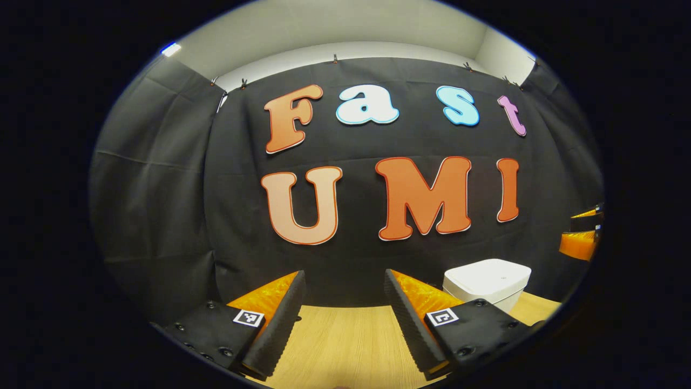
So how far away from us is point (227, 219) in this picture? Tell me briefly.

I'd say 554 millimetres.

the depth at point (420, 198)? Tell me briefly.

Depth: 533 millimetres.

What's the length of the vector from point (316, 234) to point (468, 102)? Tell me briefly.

About 882 millimetres.

